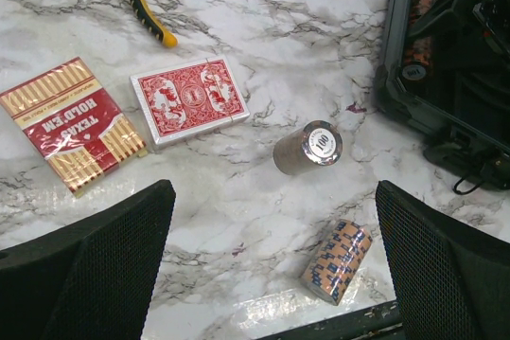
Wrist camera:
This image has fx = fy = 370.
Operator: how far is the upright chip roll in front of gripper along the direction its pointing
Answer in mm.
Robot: 114 millimetres
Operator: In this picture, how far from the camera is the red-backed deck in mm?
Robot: 330 millimetres
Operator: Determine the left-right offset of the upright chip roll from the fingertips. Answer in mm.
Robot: 22 millimetres to the right
